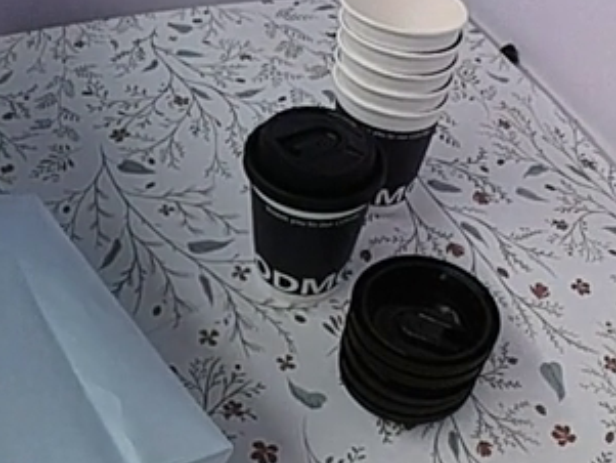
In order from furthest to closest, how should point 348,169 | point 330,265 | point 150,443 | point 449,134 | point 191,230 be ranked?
point 449,134
point 191,230
point 330,265
point 348,169
point 150,443

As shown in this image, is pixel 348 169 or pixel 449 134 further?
pixel 449 134

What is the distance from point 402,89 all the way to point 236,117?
21.7 cm

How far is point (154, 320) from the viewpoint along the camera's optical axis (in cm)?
46.3

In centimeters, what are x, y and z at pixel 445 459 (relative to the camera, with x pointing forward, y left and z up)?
(41.1, -8.7, -13.9)

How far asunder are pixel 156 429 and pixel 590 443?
30.4 centimetres

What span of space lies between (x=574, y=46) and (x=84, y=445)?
0.662 meters

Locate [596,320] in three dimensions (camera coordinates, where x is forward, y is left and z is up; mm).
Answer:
(509, -225, -65)

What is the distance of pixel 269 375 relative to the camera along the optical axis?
44.2cm

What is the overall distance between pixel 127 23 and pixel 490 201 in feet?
1.462

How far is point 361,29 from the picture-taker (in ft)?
1.462

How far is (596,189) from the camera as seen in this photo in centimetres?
62.8

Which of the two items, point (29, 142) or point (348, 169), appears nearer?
point (348, 169)

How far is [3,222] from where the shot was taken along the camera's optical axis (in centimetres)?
33.8

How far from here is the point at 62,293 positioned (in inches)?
12.35

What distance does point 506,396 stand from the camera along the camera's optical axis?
1.481ft

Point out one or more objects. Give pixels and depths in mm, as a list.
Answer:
- lidded coffee cup [312, 203]: 404 mm
- tabletop [125, 107]: 635 mm

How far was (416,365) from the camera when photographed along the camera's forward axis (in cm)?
37.1
